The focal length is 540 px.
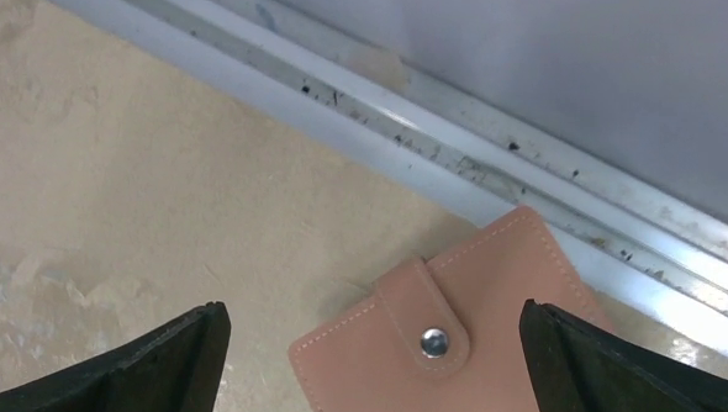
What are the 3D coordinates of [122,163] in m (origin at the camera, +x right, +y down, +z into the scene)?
(-0.110, -0.019, 0.247)

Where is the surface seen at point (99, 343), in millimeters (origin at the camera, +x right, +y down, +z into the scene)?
(-118, 62, 243)

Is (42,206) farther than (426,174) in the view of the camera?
Yes

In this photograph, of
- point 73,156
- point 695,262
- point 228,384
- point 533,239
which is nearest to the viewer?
point 533,239

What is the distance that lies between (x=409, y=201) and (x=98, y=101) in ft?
0.50

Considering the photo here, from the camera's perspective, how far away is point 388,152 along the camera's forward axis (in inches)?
8.95

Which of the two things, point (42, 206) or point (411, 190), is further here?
point (42, 206)

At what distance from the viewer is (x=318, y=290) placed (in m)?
0.23

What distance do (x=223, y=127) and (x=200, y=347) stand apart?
13.3 cm

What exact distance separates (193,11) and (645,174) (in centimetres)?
22.0

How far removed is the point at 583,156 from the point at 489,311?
3.50 inches

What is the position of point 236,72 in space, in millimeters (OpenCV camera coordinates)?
(-58, -61, 243)

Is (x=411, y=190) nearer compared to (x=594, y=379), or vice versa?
(x=594, y=379)

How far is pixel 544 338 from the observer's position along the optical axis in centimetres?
12.8

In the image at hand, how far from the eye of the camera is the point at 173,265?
239mm

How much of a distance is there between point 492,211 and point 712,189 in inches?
3.48

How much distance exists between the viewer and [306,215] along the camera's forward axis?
228 mm

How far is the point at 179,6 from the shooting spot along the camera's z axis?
0.850ft

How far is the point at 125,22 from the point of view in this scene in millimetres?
254

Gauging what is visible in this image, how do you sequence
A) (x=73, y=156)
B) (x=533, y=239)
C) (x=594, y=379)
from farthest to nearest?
1. (x=73, y=156)
2. (x=533, y=239)
3. (x=594, y=379)

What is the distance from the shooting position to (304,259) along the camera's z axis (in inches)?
8.95

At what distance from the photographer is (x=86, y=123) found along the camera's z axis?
0.25m

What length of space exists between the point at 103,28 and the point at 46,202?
8.6 centimetres
